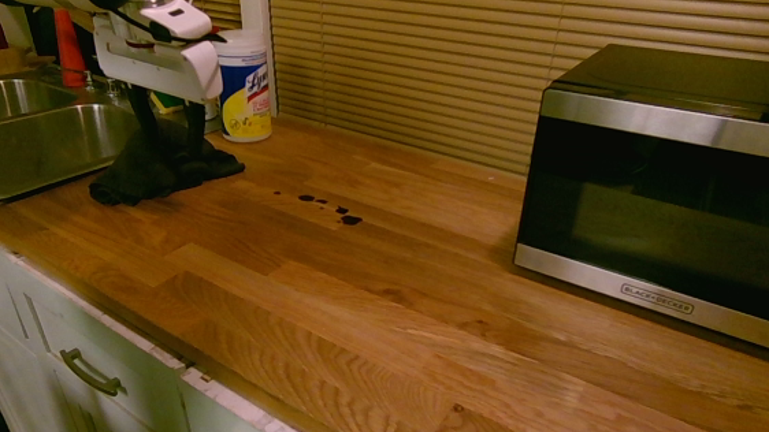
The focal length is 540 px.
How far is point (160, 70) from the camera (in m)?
0.706
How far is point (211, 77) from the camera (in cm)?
68.5
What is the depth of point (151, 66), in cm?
71.1
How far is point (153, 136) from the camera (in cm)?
81.3
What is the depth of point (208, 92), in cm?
68.7
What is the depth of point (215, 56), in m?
0.684
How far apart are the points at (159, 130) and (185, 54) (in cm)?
19.5
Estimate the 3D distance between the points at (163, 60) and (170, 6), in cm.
6.8
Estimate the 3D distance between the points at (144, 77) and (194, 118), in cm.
8.5
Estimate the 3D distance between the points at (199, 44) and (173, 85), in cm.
7.2
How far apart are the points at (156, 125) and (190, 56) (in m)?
0.189
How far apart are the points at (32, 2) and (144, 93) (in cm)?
20.0
